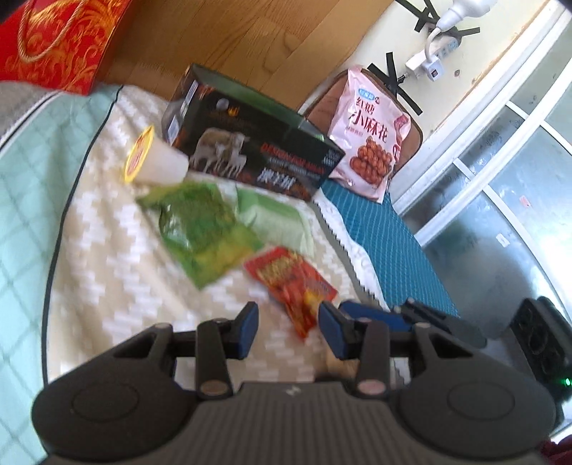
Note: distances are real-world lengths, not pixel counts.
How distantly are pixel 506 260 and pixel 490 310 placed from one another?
0.128 meters

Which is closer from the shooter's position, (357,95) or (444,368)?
(444,368)

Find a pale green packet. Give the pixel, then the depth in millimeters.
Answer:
(277, 222), 235 millimeters

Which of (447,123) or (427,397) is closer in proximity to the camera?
(427,397)

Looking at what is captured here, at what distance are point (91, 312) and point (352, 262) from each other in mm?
271

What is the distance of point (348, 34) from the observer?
352 millimetres

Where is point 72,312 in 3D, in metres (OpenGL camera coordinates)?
(-0.102, -0.030, -0.089)

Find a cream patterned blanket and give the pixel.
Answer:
[118, 271]

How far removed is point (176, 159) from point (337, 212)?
9.70 inches

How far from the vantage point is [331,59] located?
1.287ft

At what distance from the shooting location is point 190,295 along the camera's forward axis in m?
0.151

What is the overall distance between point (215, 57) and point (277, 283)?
1.256 feet

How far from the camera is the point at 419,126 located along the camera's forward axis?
62.8 centimetres

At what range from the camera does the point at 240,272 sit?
0.193 meters

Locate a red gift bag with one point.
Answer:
[60, 39]

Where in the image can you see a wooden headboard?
(232,39)

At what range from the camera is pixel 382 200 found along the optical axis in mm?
594

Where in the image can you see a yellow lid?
(140, 153)

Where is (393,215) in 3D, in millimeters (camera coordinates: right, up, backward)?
(233, 72, -586)

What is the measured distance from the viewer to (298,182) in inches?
12.67

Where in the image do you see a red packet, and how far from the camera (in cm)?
[291,282], 20.2 cm

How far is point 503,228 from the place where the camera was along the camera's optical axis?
0.508 m

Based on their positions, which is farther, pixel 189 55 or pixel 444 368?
pixel 189 55
